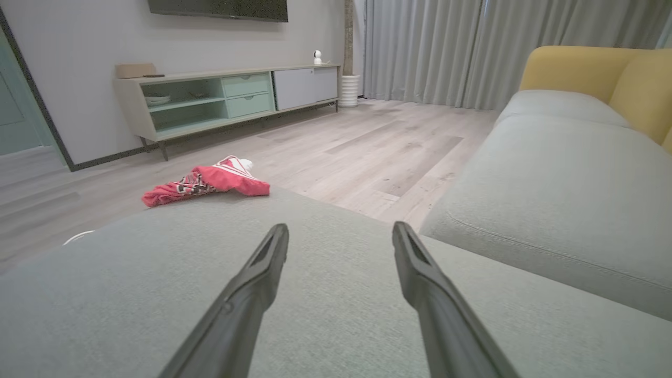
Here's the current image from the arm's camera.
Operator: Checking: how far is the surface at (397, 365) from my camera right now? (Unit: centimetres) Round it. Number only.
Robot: 20
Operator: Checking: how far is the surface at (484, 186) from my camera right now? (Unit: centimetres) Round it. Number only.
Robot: 54
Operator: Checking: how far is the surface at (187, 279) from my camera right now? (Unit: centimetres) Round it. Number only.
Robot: 30
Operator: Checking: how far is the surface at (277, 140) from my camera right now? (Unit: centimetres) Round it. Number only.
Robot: 206
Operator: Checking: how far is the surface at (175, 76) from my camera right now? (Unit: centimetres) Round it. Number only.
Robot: 157
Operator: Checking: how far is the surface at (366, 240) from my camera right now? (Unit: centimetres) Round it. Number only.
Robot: 36
